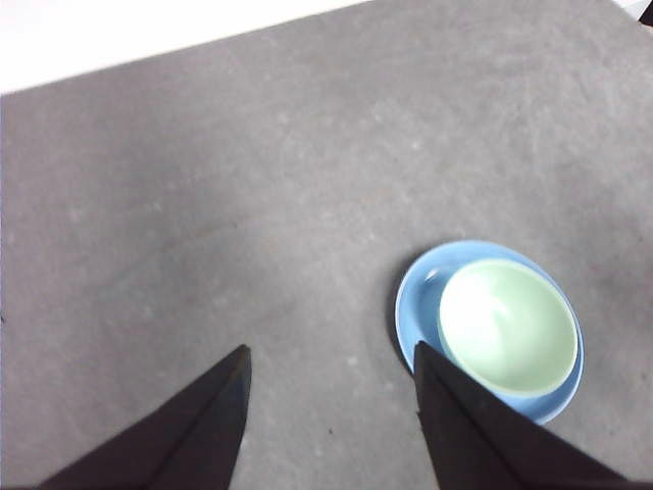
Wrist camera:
From where this photo was taken, how far away is the surface at (529,157)? Report lengths in meters. No need to be exact. Use a full sentence. Answer: The depth of the surface at (529,157) is 0.63 meters.
How far is the surface at (146,292) from me, looking through this camera? Report lengths in meters. No need to be exact. Use a full sentence. Answer: The surface at (146,292) lies at roughly 0.47 meters from the camera.
For this image, determine the depth of the surface at (70,79). Report lengths in meters. No need to be exact. Use a full sentence. Answer: The surface at (70,79) is at a depth of 0.58 meters.
Say the depth of the surface at (63,401). Report lengths in meters. No need to be exact. Use a full sentence. Answer: The surface at (63,401) sits 0.41 meters from the camera.
